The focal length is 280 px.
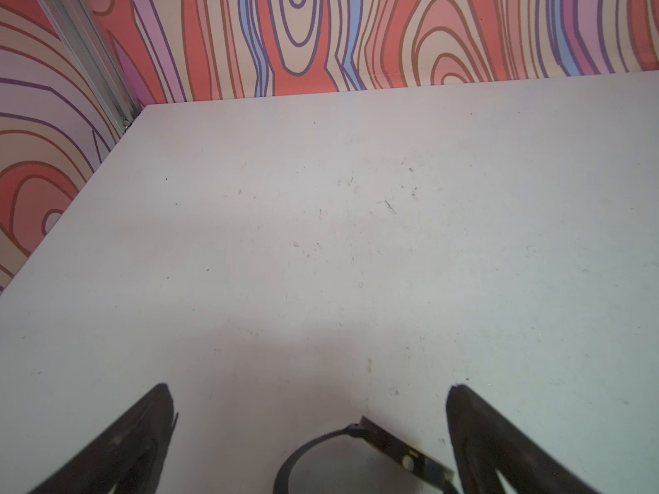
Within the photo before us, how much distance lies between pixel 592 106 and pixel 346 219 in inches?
12.50

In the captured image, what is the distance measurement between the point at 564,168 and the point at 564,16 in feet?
0.740

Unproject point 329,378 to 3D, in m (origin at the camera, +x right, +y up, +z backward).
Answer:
(-0.001, -0.071, -0.162)

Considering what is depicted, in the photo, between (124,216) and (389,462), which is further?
(124,216)

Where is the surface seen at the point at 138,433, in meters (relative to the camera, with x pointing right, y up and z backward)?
(-0.053, -0.048, -0.073)

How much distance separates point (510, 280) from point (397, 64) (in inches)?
12.34

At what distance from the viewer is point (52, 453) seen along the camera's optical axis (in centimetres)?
13.8

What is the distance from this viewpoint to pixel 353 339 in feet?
0.576

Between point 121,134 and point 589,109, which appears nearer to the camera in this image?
point 589,109

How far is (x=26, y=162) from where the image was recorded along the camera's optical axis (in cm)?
25.3

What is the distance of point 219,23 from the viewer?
1.098ft

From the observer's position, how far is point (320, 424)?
0.149 meters

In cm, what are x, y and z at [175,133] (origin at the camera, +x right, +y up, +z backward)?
(-19.7, 13.5, -33.5)

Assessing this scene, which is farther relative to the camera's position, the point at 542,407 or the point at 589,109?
the point at 589,109

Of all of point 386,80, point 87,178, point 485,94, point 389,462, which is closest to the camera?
point 389,462

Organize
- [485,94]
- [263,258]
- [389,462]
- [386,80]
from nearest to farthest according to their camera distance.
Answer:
[389,462], [263,258], [485,94], [386,80]

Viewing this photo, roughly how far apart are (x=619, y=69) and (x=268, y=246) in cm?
52.1

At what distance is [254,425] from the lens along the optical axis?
0.148 meters

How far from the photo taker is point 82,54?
0.313m

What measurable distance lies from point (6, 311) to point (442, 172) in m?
0.375

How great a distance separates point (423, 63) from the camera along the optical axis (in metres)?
0.384

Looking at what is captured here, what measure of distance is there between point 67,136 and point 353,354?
384mm

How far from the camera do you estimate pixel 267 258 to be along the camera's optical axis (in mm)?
213
